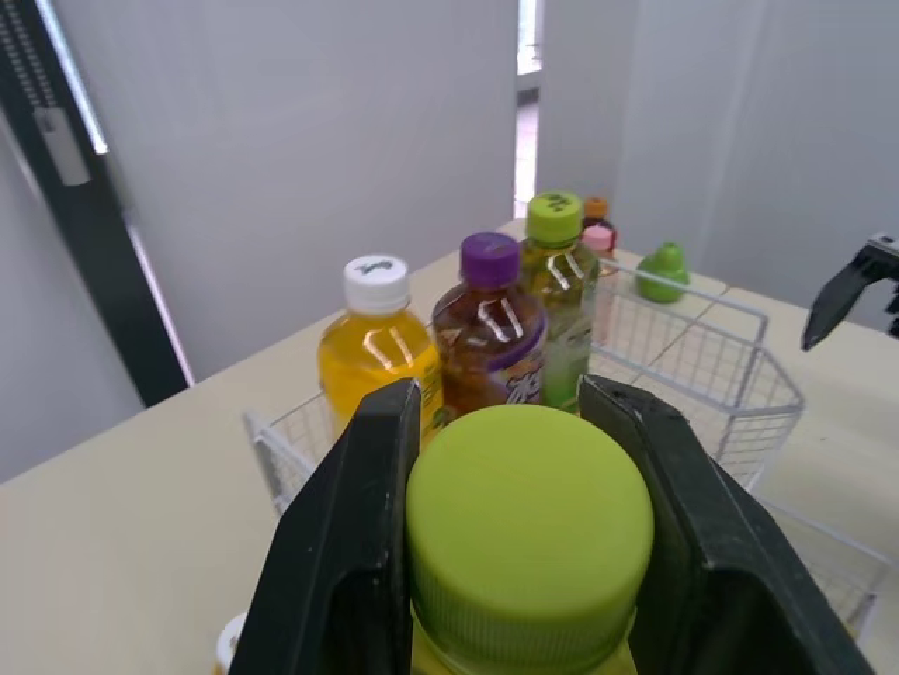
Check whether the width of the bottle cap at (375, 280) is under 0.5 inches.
no
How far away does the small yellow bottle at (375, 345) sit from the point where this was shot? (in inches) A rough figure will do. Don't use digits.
ten inches
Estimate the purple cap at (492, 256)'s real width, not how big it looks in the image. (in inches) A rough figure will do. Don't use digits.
one inch
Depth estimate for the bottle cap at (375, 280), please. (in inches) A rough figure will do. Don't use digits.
ten inches
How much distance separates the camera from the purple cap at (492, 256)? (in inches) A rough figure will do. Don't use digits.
eleven inches
